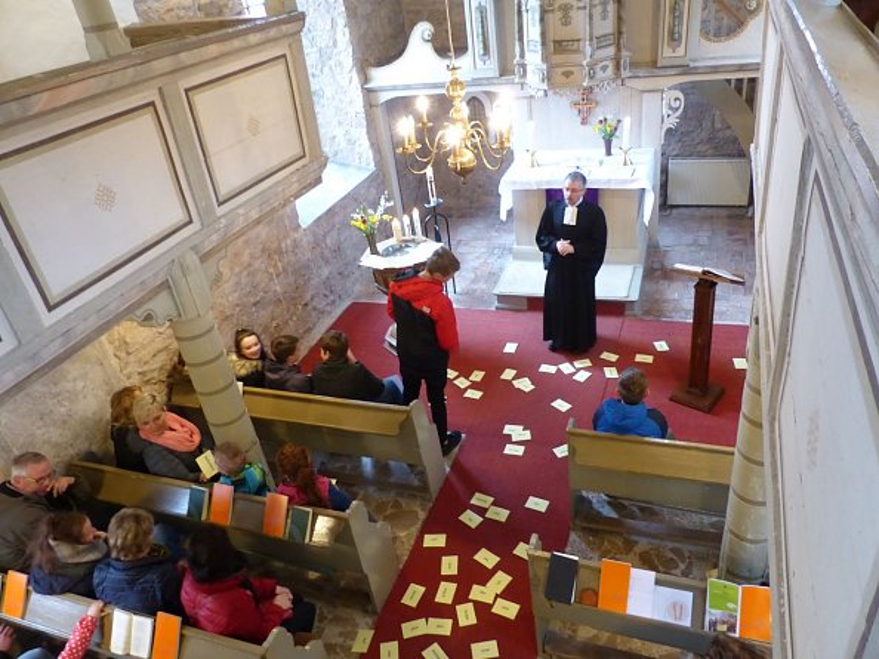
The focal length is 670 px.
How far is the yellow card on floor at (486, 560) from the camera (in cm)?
504.7
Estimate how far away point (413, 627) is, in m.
4.613
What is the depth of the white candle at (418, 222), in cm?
807.0
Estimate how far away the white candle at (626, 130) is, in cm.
812.5
